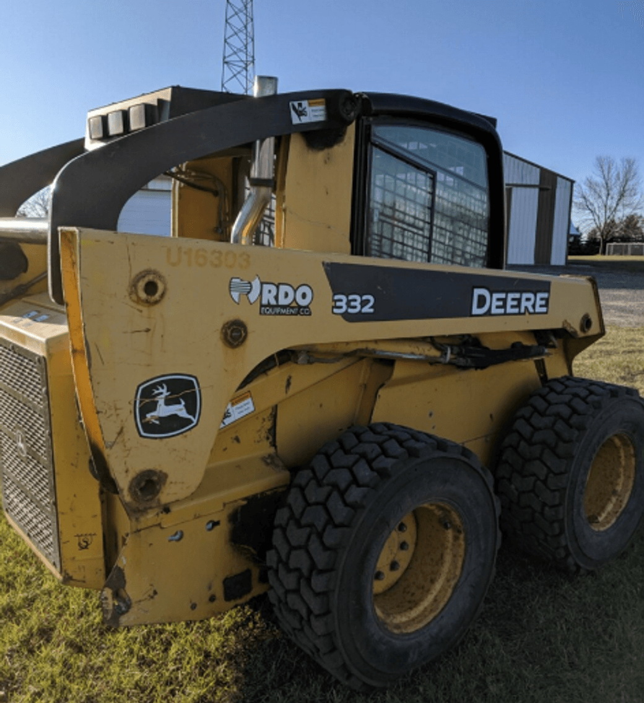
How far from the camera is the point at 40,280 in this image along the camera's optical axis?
295cm

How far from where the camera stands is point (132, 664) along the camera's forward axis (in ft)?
8.46

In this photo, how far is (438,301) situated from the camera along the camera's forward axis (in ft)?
8.53

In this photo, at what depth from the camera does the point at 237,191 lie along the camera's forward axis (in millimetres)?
3256

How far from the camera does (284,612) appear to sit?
223cm

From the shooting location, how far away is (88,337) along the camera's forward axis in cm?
171

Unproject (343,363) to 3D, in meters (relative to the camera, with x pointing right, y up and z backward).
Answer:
(0.08, -0.05, -2.51)

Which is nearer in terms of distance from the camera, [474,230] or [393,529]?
[393,529]

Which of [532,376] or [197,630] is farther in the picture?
[532,376]

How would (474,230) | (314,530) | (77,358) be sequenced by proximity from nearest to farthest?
(77,358)
(314,530)
(474,230)

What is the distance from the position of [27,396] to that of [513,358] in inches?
82.9

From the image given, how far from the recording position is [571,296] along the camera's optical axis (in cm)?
346

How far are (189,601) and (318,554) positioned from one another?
1.55 ft

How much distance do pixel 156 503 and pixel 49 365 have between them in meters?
0.59

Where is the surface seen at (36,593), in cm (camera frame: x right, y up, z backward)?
(-132, -112, -304)

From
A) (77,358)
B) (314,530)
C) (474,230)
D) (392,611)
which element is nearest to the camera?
(77,358)

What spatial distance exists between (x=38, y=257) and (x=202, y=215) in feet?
2.83

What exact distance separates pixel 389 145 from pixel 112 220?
1.29m

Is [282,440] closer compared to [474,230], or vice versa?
[282,440]

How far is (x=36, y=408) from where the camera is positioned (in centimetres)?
225

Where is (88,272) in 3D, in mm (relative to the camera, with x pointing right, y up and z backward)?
(-596, 201, -1675)

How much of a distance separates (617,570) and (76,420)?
8.97 ft

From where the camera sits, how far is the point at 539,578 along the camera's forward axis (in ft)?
10.6
